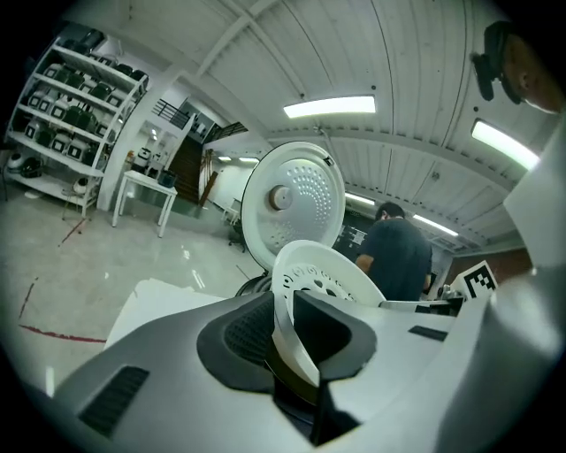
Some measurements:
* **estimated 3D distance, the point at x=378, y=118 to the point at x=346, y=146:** 91.9 cm
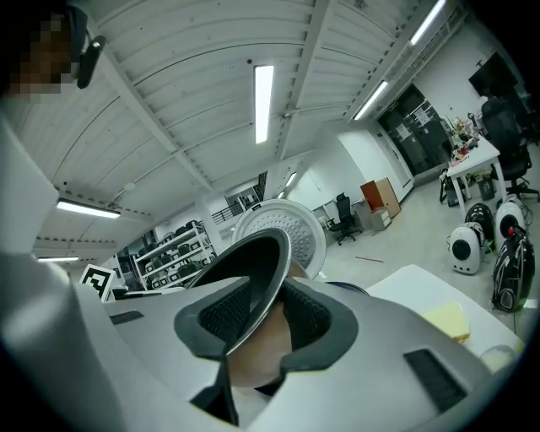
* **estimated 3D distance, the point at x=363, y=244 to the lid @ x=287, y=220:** 257.9 cm
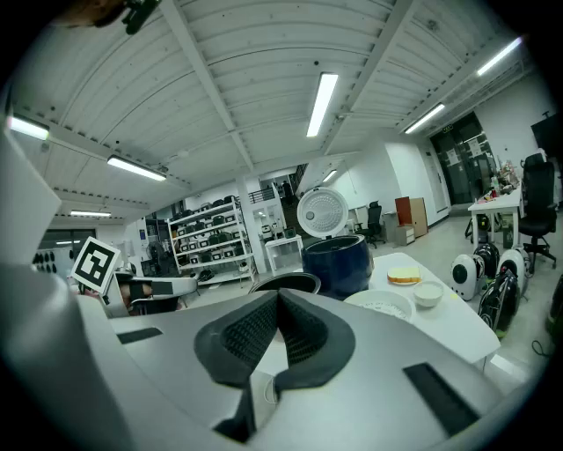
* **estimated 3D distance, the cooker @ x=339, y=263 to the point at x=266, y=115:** 244.9 cm
